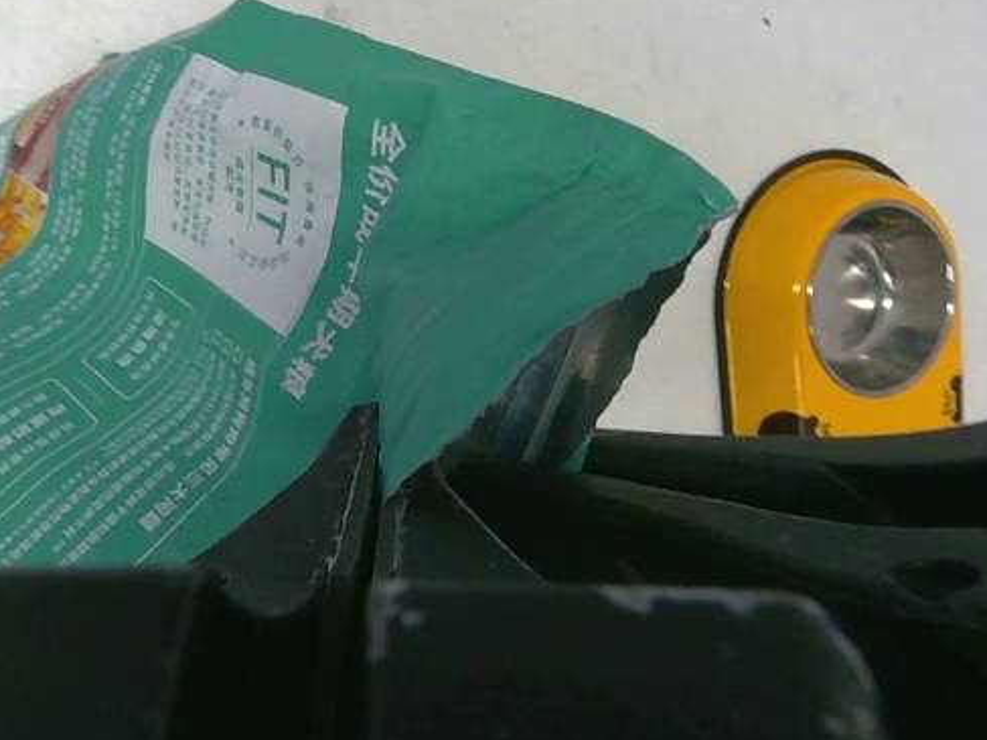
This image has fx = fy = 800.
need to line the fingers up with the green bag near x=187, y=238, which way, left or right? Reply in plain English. Horizontally, the green bag is offset from the gripper to the left.
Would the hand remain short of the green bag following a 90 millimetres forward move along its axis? no
